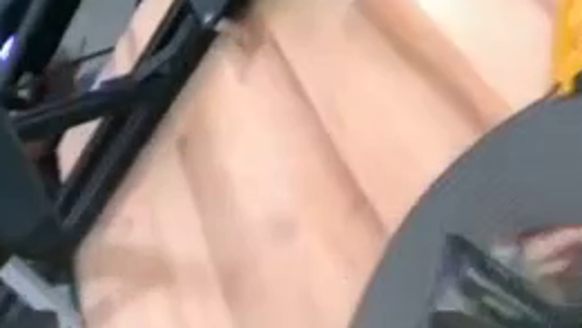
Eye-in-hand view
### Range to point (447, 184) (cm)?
39.2 centimeters

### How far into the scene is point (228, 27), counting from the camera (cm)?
62.6 centimeters

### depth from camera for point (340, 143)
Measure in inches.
18.5 inches

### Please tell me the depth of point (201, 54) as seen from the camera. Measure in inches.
25.5 inches

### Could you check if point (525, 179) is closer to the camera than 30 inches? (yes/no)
yes

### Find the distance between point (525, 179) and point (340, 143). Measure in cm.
13.9 centimeters

